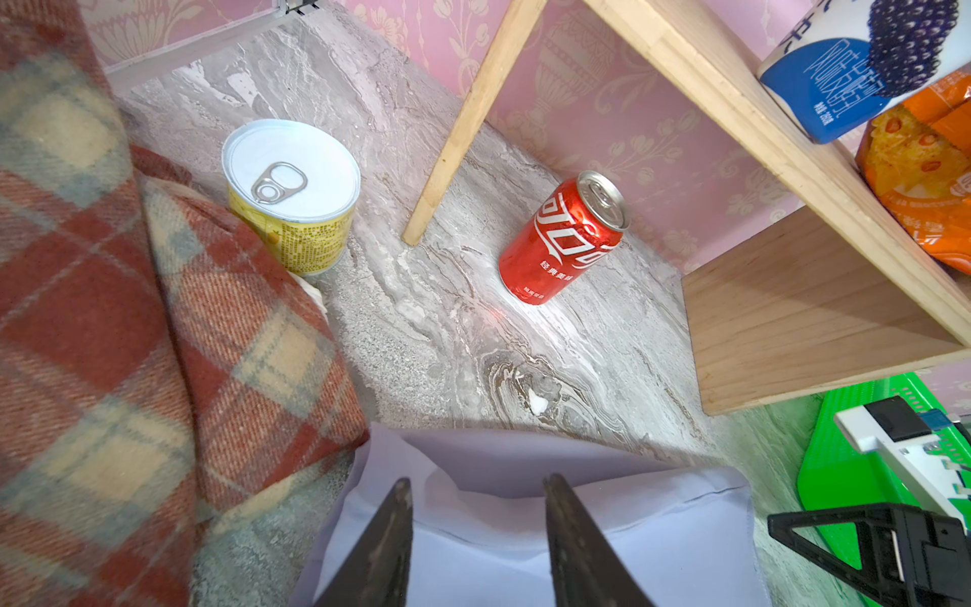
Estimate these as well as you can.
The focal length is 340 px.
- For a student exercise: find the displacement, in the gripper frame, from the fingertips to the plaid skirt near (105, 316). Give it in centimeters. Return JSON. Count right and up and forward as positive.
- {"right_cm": -14, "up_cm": 2, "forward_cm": 5}
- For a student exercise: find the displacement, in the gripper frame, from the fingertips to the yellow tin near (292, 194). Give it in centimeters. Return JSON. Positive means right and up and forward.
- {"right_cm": -11, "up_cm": 5, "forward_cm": 14}
